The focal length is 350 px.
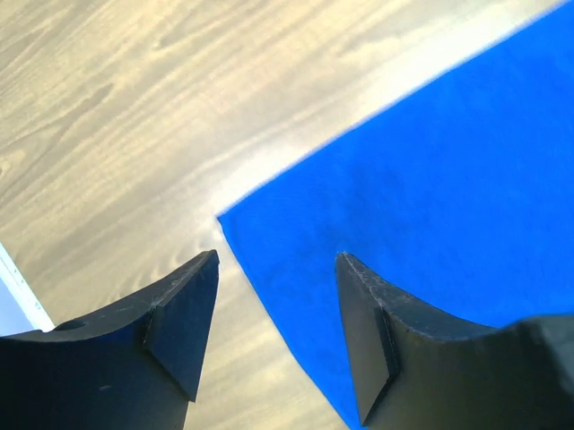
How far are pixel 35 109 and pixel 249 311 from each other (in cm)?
26.9

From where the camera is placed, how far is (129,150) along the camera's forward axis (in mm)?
315

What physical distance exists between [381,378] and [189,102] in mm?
288

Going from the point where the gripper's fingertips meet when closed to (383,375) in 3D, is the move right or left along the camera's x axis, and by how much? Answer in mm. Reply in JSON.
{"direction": "right", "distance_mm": 27}

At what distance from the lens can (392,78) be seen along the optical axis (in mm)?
294

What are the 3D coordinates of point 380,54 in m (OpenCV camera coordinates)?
(0.076, -0.139, 0.292)

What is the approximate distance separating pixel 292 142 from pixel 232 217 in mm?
84

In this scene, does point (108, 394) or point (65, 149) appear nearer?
point (108, 394)

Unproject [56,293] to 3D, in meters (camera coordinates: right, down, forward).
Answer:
(-0.225, 0.071, 0.334)

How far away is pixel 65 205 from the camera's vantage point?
12.77 inches

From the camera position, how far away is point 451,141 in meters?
0.294

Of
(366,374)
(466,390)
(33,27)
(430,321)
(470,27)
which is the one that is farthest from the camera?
(33,27)

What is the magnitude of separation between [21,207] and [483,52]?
1.424 feet

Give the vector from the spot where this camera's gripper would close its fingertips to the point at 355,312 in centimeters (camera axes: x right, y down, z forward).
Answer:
(2.6, 1.3, -4.0)

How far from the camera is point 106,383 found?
2.44 inches

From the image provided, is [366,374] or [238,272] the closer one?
[366,374]

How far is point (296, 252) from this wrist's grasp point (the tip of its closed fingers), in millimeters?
165

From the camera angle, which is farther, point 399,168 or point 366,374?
point 399,168

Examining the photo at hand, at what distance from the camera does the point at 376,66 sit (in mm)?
294

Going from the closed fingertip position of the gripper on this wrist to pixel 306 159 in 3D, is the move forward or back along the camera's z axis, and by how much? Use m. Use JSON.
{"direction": "forward", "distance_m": 0.155}

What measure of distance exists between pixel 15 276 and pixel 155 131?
0.653 ft

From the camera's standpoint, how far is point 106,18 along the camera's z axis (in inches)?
11.98

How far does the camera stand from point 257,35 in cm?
29.7

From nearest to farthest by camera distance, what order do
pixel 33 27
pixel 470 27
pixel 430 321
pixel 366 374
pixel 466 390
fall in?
pixel 466 390 < pixel 430 321 < pixel 366 374 < pixel 470 27 < pixel 33 27

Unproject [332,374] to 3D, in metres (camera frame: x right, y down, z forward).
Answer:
(0.039, 0.143, 0.322)

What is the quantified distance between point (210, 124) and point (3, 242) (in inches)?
9.12

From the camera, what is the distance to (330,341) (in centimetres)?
31.9
